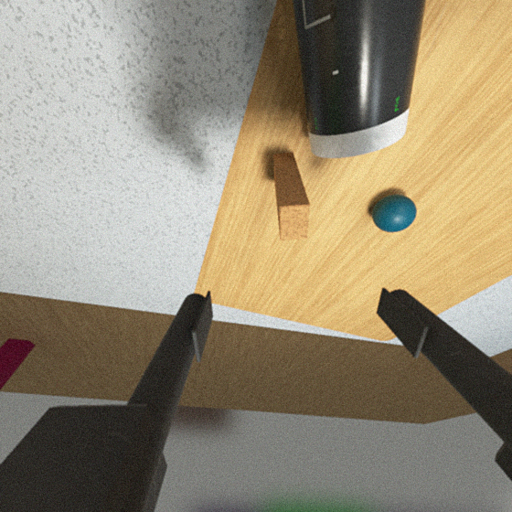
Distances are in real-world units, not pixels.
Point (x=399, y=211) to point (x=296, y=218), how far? Approx. 13.2 cm
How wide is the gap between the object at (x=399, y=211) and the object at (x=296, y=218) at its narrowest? Approx. 9.1 cm
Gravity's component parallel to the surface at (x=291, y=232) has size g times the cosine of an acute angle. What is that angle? Approx. 90°
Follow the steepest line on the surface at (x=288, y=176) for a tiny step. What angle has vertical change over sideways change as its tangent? Approx. 90°
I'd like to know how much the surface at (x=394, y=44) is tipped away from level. Approx. 17°
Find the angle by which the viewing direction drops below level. Approx. 47°
